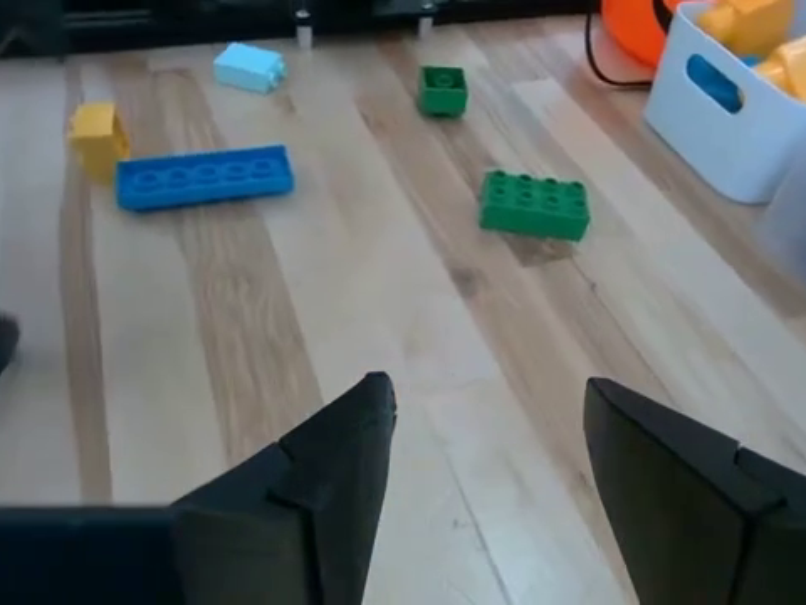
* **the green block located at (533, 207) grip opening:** 3.6 cm
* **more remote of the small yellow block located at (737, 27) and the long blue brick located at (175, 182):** the small yellow block
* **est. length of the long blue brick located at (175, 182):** 9.7 cm
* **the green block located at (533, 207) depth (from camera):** 32.7 cm
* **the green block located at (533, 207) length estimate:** 6.4 cm
